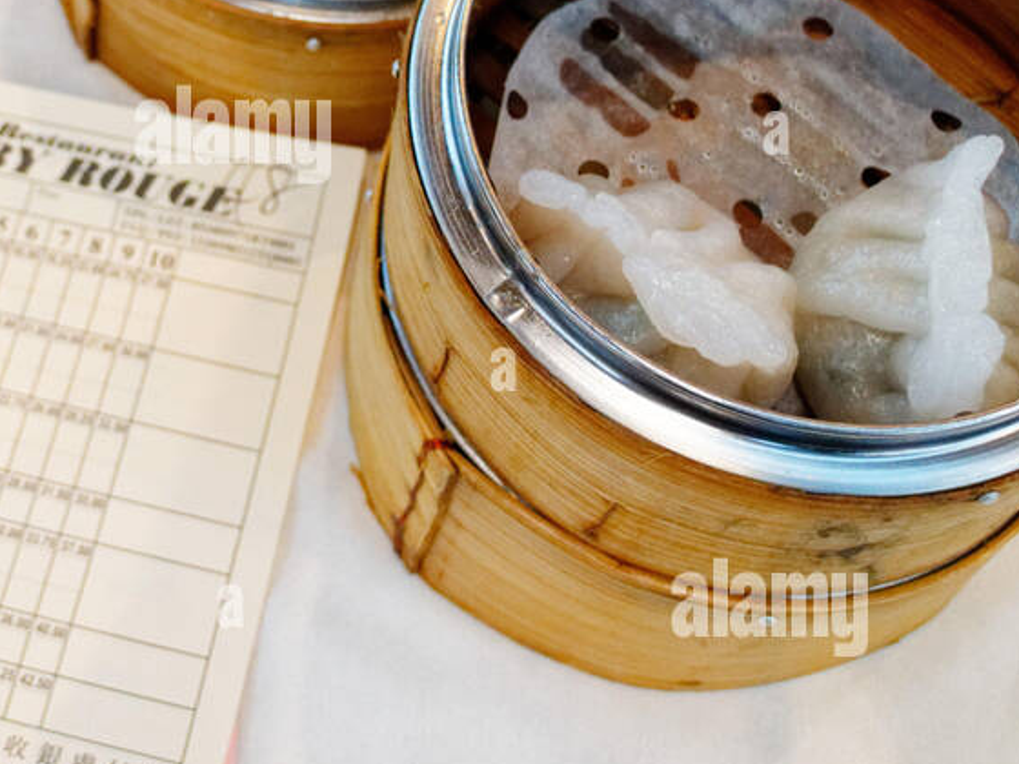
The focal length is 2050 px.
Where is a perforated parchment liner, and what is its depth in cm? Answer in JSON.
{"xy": [726, 104], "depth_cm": 46.2}
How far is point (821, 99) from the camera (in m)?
0.460
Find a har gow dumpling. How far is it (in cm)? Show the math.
Pixel: (665, 279)
Opposite edges: (519, 182), (792, 366)
Span in the image = √((792 - 519)² + (366 - 182)²) = 329 px
Real span ≈ 6.7 cm
Distance from the camera = focal length × real span / span in the image = 2050 × 6.7 / 329 = 41.7 cm
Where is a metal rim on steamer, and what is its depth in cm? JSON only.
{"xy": [643, 379], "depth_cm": 36.6}
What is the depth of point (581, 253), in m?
0.422
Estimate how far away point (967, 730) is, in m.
0.462
